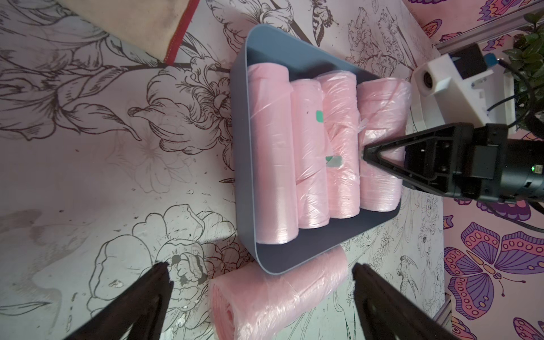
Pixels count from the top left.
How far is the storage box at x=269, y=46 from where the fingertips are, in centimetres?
16.6 cm
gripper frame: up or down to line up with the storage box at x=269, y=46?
up
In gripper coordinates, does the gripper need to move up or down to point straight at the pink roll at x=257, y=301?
down
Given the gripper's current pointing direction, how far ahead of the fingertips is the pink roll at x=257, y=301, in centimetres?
1.7 cm
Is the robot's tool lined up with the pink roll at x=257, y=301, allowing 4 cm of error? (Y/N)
N
